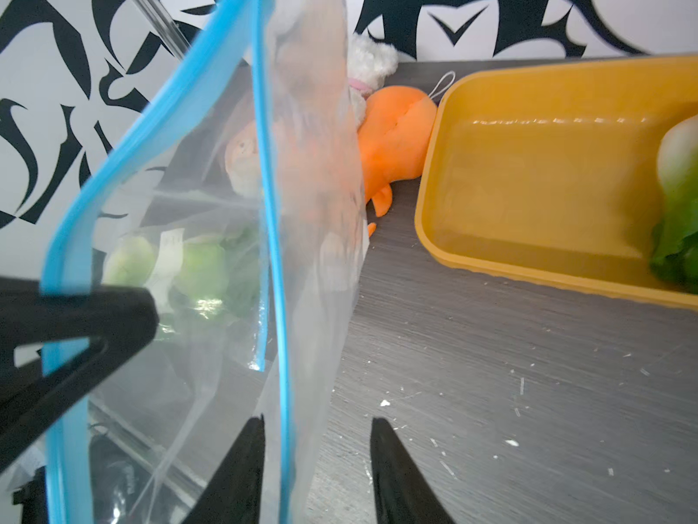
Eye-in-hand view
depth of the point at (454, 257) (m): 0.33
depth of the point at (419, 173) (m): 0.41
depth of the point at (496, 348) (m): 0.36
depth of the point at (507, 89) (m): 0.40
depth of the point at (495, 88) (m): 0.40
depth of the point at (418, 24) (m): 0.48
